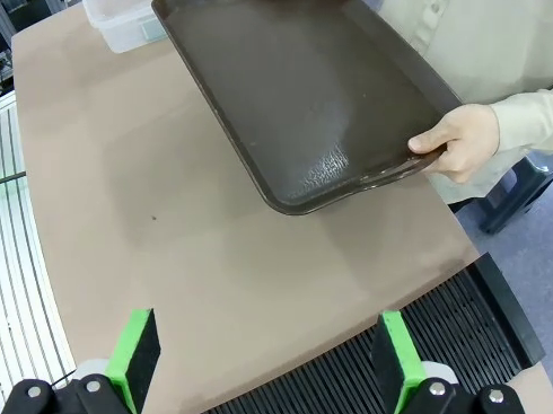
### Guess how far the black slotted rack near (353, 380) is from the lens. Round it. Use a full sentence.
The camera is separated from the black slotted rack near (353, 380) by 19 inches.

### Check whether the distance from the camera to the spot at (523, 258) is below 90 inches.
Yep

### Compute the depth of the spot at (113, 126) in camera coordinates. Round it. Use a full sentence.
The camera sees the spot at (113, 126) at a depth of 26 inches.

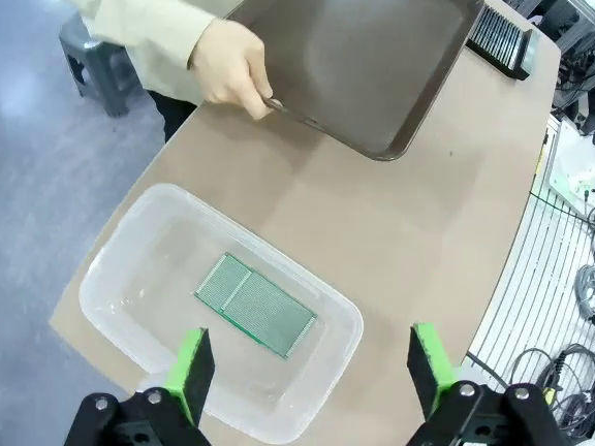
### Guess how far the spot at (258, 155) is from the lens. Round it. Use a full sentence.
The camera is separated from the spot at (258, 155) by 23 inches.

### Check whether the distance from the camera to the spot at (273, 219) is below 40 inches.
Yep

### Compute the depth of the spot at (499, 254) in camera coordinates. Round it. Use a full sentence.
The camera sees the spot at (499, 254) at a depth of 24 inches.

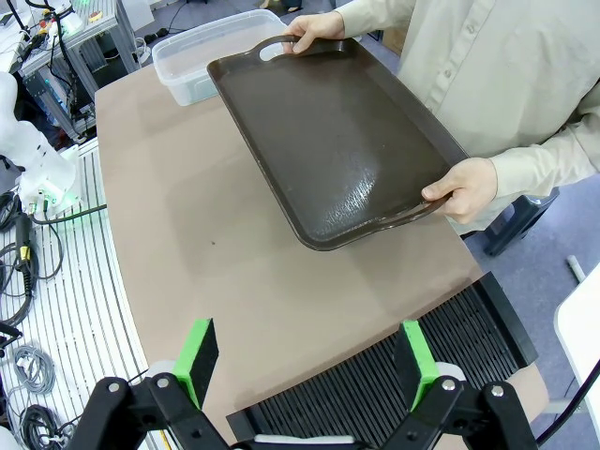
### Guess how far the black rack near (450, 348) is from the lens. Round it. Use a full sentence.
The camera is separated from the black rack near (450, 348) by 19 inches.

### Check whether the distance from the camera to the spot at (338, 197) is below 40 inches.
Yep

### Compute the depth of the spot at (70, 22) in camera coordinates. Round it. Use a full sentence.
The camera sees the spot at (70, 22) at a depth of 44 inches.

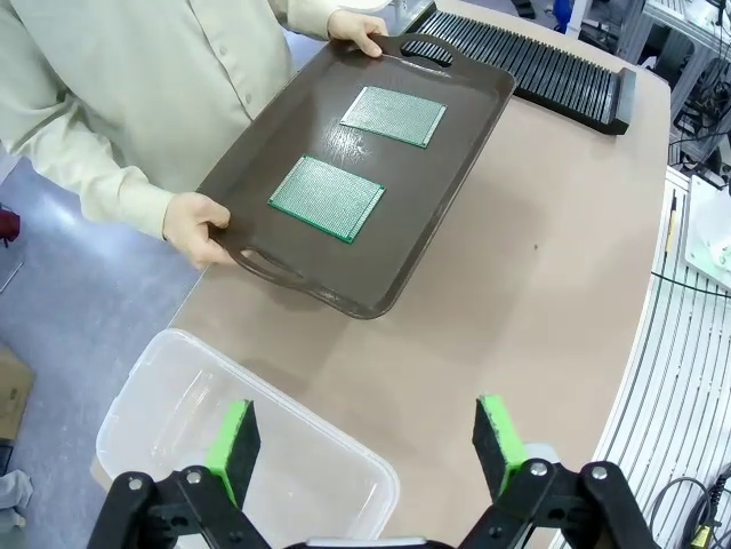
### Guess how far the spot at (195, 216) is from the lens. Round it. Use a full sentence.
The camera is separated from the spot at (195, 216) by 17 inches.

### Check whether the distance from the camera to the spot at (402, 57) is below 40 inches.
Yep

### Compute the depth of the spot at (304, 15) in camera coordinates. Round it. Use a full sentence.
The camera sees the spot at (304, 15) at a depth of 22 inches.

